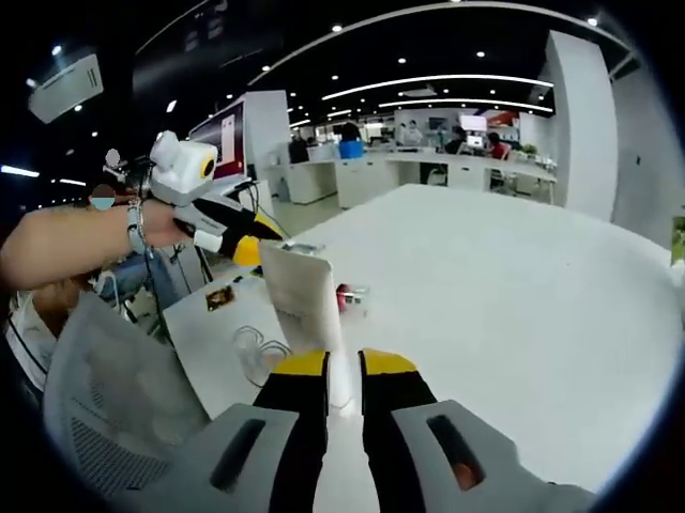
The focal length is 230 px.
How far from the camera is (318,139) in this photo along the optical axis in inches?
199.31

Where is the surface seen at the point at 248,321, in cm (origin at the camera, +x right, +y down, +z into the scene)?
(-15.7, 11.4, 33.6)

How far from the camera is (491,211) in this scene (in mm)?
651

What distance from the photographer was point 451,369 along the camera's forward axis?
21.7cm

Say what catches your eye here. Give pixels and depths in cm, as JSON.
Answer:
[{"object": "tube", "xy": [305, 294], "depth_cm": 11.9}]

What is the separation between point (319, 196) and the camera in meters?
3.895

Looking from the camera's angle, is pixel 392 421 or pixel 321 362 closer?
pixel 392 421

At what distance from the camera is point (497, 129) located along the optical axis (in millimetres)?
3991

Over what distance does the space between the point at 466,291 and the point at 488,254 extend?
151 mm

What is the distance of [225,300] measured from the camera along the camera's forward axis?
390 millimetres

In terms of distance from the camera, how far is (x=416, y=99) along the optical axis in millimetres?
4799

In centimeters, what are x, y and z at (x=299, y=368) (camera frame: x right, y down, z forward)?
(-1.9, 5.0, 8.7)

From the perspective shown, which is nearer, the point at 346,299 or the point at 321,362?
the point at 321,362

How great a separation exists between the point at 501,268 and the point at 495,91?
635.5 cm

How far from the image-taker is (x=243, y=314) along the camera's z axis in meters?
0.351

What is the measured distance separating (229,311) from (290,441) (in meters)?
0.377

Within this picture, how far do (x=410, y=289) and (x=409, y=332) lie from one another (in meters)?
0.098

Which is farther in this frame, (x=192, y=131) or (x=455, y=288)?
(x=192, y=131)
